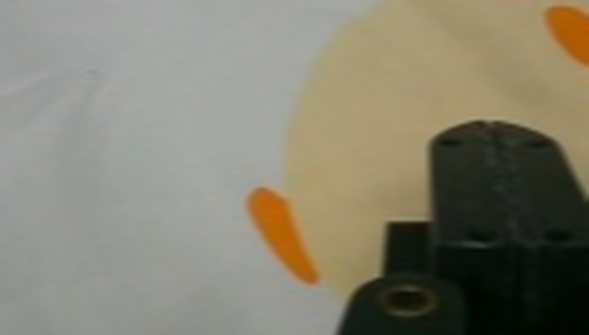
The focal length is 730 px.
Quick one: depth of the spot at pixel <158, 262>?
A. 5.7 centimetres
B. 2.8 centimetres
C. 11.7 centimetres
C
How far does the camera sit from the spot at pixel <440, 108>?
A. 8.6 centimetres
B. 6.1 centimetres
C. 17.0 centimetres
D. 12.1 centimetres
D
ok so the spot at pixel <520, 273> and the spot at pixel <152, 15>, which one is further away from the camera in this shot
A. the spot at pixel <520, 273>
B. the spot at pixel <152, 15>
B
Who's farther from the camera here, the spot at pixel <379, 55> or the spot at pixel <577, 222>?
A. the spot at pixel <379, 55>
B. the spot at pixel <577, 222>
A
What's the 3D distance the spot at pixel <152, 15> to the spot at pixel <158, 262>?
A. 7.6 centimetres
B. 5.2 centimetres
B
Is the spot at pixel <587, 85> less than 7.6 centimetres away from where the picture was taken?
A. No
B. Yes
A
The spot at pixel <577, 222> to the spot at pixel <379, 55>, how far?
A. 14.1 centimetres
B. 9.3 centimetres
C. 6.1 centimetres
C
